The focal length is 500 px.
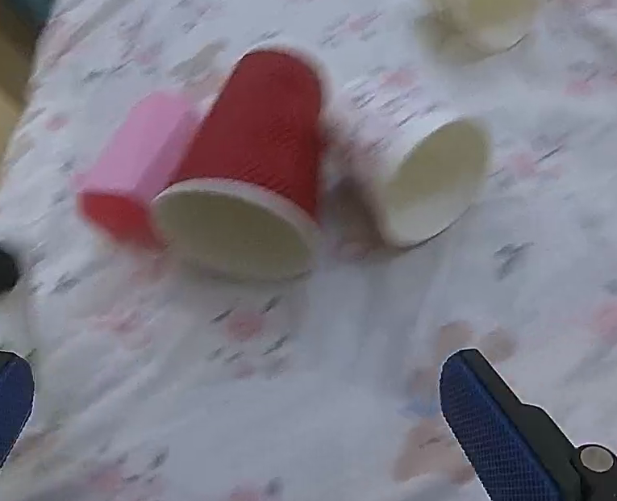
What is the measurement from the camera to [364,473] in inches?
8.32

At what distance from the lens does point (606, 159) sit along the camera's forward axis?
23.5cm

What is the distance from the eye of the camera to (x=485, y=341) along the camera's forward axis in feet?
0.725

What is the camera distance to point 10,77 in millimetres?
849

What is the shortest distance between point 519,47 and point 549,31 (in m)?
0.026

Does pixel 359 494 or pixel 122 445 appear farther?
pixel 122 445

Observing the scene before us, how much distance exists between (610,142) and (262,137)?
0.194 meters

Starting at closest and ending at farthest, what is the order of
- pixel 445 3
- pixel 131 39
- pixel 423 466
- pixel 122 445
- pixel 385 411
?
pixel 423 466
pixel 385 411
pixel 122 445
pixel 445 3
pixel 131 39

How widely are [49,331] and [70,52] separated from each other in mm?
314

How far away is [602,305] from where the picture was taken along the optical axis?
20.6 centimetres

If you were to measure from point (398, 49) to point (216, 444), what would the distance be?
0.275 m

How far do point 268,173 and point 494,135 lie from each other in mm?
138

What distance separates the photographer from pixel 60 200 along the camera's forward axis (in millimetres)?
356

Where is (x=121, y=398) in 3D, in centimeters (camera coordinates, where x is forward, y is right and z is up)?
(26.9, -10.7, -8.9)

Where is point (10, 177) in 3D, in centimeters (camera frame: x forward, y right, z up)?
(38.1, -26.4, 6.2)

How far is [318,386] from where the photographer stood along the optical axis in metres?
0.242

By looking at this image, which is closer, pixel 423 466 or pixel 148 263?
pixel 423 466

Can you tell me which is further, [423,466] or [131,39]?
[131,39]

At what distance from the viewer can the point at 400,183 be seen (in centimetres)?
22.9

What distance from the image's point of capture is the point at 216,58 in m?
0.380

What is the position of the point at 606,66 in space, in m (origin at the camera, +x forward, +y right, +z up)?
(0.254, 0.190, 0.107)

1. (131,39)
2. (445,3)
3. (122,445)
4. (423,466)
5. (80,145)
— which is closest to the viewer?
(423,466)

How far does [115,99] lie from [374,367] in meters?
0.315
